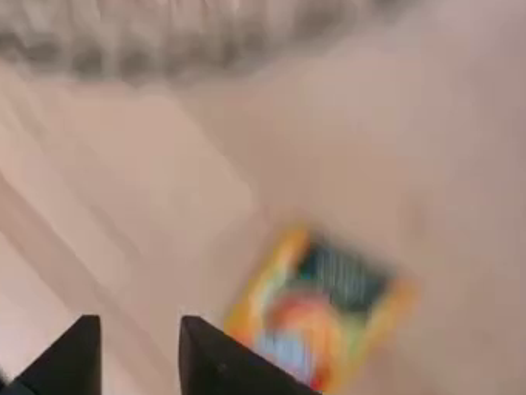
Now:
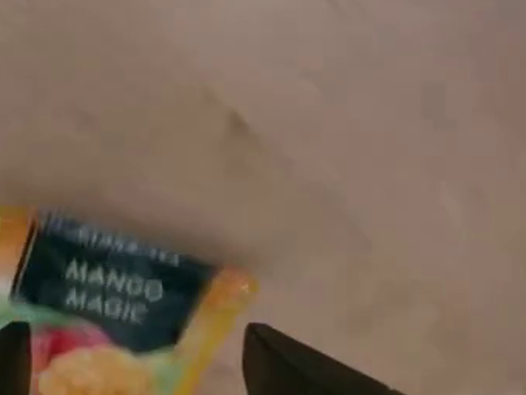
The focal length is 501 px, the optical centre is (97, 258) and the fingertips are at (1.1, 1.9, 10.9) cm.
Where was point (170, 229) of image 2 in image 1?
[378, 251]
